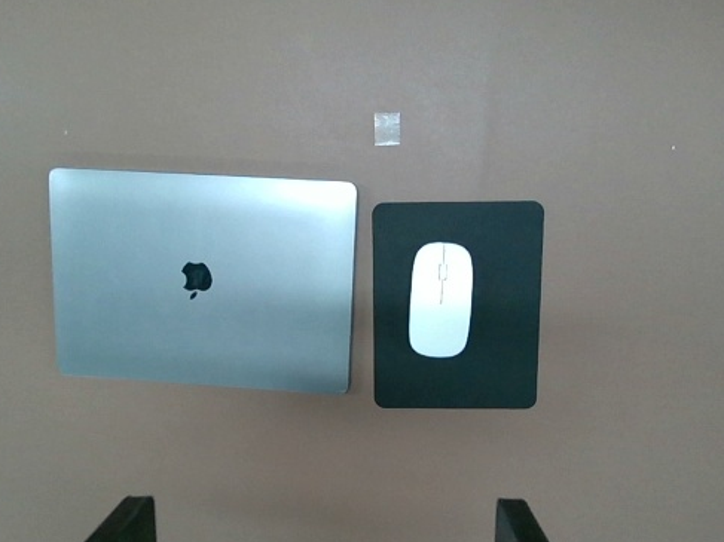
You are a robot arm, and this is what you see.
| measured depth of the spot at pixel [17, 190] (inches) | 23 |
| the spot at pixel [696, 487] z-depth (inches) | 23 |
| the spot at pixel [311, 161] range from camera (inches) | 22 |
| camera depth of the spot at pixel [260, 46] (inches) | 22 |
